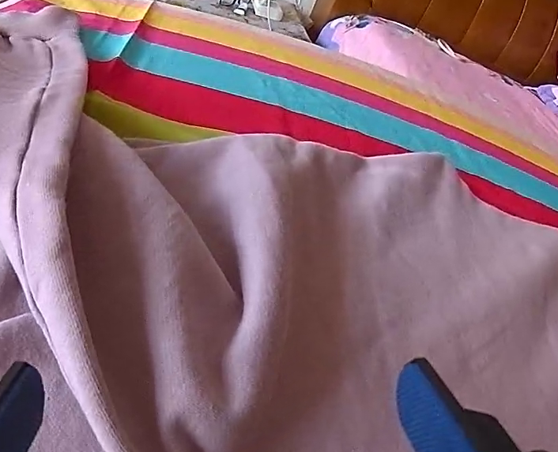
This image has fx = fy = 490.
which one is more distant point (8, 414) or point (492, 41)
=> Of point (8, 414) and point (492, 41), the more distant from the viewpoint is point (492, 41).
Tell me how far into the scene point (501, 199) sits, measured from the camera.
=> From the lens, point (501, 199) is about 446 millimeters away.
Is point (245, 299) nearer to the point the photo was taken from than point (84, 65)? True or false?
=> True.
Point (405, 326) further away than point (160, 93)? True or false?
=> False.
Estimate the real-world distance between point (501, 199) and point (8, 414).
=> The estimated distance from point (8, 414) to point (501, 199) is 459 millimeters.
